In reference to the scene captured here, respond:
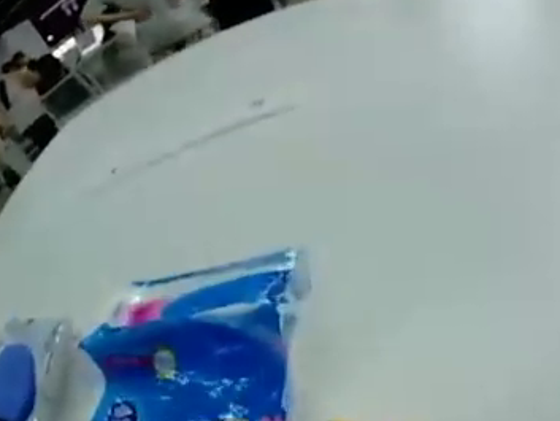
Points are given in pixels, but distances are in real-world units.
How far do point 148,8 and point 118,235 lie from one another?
1734 millimetres

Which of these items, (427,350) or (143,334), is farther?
(143,334)

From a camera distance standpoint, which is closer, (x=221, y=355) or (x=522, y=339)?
(x=522, y=339)

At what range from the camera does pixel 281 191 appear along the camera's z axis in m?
0.237

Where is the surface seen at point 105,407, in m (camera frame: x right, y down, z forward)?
(-0.105, 0.112, 0.154)

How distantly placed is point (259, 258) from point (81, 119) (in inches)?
35.98

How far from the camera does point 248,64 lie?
0.491 meters

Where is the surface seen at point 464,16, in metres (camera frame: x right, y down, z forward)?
(0.268, -0.302, 0.386)

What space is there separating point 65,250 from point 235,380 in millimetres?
282

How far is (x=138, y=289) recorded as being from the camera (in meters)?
0.224

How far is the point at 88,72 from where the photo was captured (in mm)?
1994

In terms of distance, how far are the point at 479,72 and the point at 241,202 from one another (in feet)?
0.845

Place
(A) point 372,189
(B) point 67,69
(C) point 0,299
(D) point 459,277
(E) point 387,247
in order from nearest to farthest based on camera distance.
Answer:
1. (D) point 459,277
2. (E) point 387,247
3. (A) point 372,189
4. (C) point 0,299
5. (B) point 67,69

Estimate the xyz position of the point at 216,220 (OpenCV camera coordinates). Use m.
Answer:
(-0.046, 0.007, 0.243)

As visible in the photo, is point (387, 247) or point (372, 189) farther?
point (372, 189)

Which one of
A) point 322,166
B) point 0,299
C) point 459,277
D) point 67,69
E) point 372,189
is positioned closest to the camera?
point 459,277

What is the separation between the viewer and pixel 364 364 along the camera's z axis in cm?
13.4

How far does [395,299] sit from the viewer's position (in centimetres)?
15.0

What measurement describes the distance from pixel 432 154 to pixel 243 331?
165 millimetres

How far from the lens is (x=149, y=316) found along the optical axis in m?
0.192

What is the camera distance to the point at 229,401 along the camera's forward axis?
139 mm

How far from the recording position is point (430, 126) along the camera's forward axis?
231 millimetres

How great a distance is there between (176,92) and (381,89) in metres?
0.371
